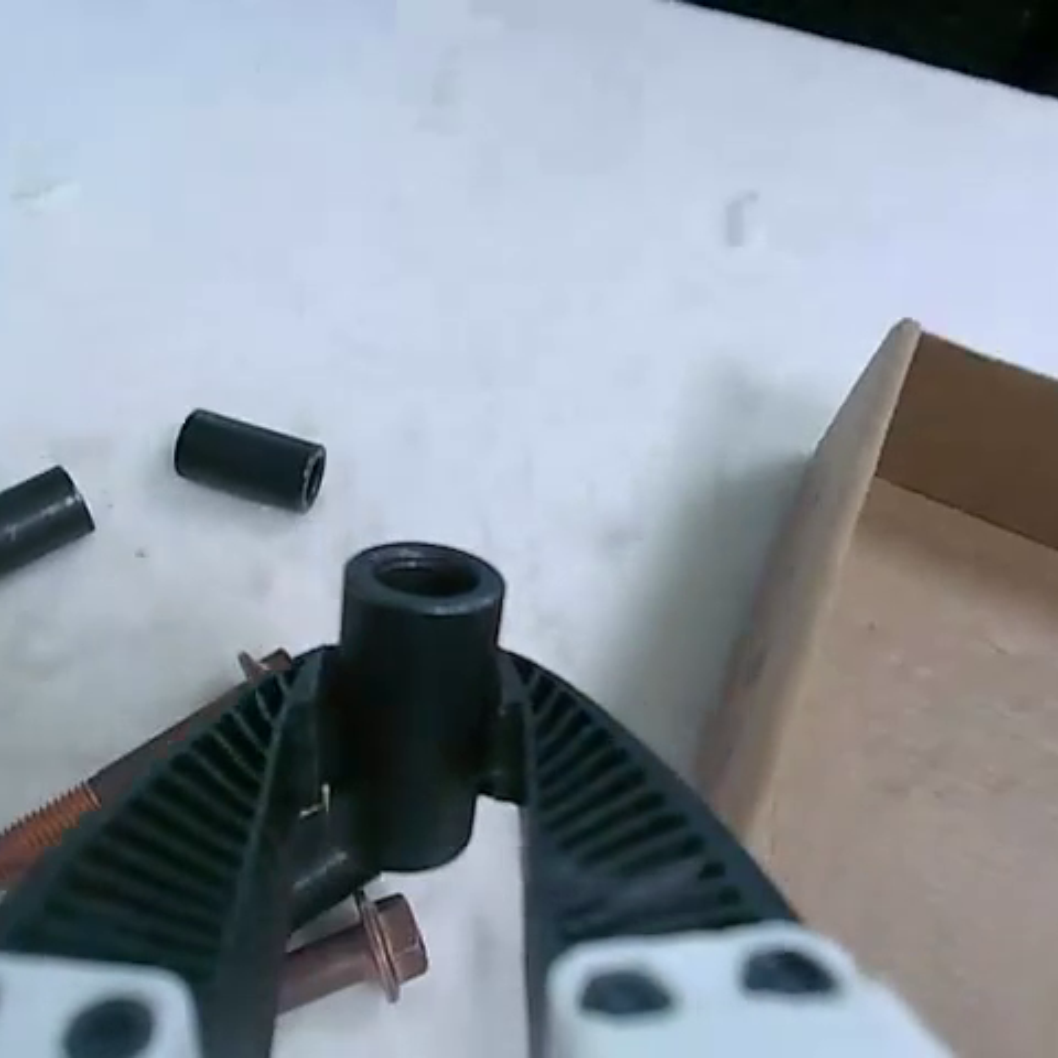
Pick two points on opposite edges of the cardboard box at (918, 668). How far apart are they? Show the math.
Actual size ≈ 14.9 cm
Endpoints: (918, 329), (918, 1008)
Apparent size = 1008 - 329 = 679 px
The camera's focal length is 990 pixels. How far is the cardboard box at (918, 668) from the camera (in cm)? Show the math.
Distance from the camera = focal length * actual size / apparent size = 990 * 14.9 / 679 = 21.7 cm
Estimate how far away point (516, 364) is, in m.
0.29
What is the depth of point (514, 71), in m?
0.38
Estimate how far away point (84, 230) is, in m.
0.32
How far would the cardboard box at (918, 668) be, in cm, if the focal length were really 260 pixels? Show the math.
Distance from the camera = focal length * actual size / apparent size = 260 * 14.9 / 679 = 5.7 cm
